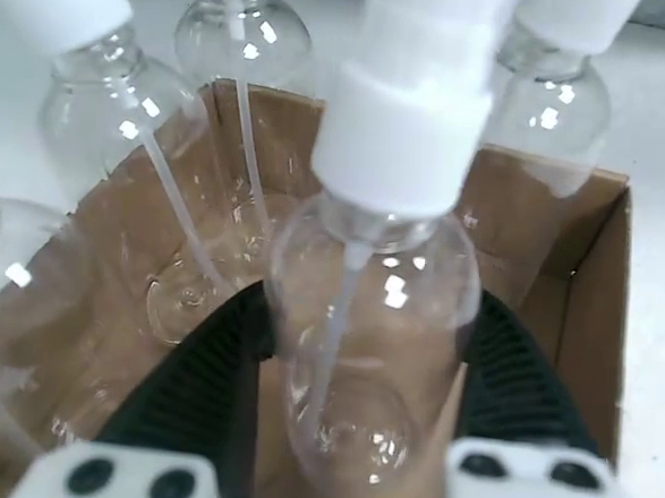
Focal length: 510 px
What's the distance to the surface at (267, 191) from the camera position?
~21.2 cm
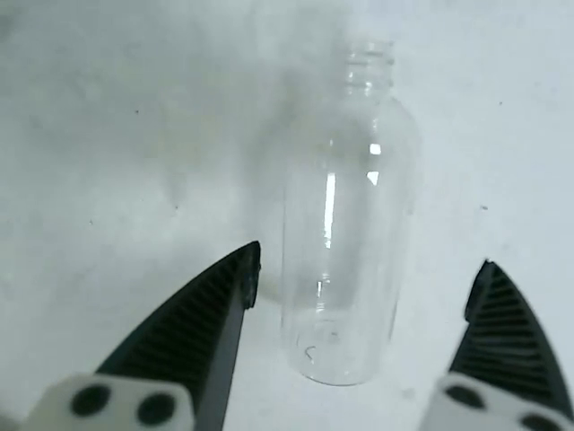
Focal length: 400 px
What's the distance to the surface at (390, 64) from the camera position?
~14.2 cm
